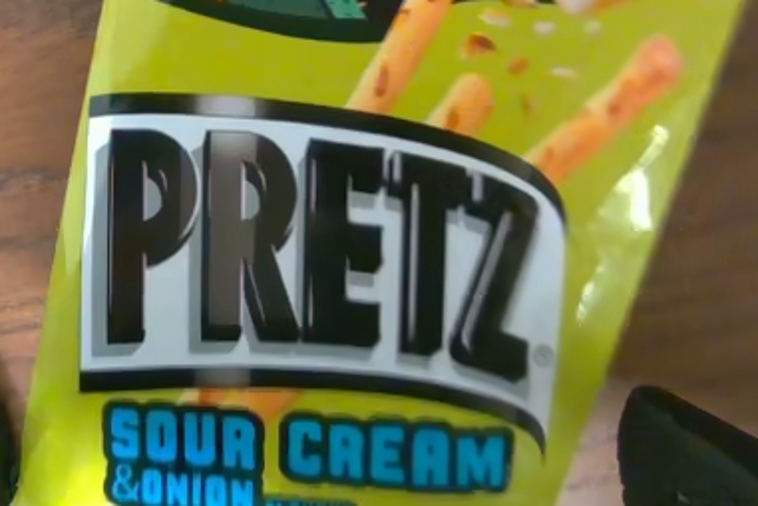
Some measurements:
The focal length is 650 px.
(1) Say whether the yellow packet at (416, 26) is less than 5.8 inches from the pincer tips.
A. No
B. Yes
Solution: B.
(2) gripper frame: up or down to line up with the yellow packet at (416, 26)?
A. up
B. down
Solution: A.
